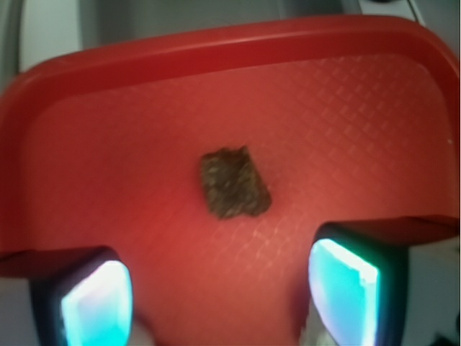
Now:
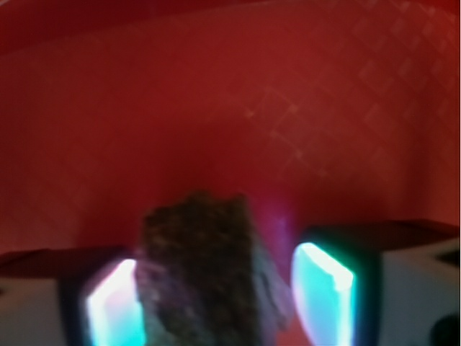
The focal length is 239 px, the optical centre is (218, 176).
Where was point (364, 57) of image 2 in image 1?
[297, 90]
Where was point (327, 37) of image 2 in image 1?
[279, 82]
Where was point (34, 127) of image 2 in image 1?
[133, 125]
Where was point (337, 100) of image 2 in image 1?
[285, 111]
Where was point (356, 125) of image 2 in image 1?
[295, 122]
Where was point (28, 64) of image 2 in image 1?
[130, 93]
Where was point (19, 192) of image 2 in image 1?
[121, 159]
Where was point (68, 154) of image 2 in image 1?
[152, 139]
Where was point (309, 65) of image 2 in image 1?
[271, 95]
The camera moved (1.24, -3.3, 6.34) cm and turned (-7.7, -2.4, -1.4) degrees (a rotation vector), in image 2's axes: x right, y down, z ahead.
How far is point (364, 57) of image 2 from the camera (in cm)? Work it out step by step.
In image 1: (297, 90)
Lens distortion: too large to triangulate
Estimated depth ~ 6.0 cm
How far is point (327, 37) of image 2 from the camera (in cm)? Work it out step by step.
In image 1: (279, 82)
Lens distortion: too large to triangulate
Estimated depth ~ 6.0 cm
